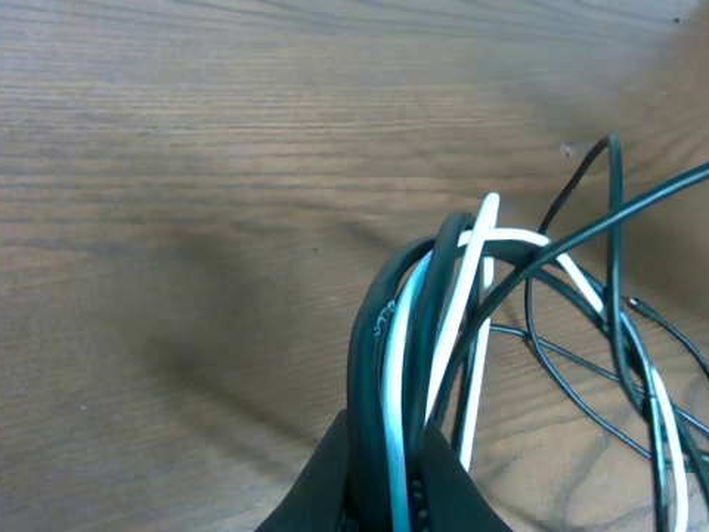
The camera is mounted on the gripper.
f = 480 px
- Out of the point at <206, 473> and the point at <127, 36>, which is closer in?
- the point at <206, 473>
- What's the spatial distance between the point at <127, 36> and the point at <206, 473> in cm?
- 30.9 centimeters
- How far off is the point at <473, 393> from the point at <265, 257> in cm?
- 15.7 centimeters
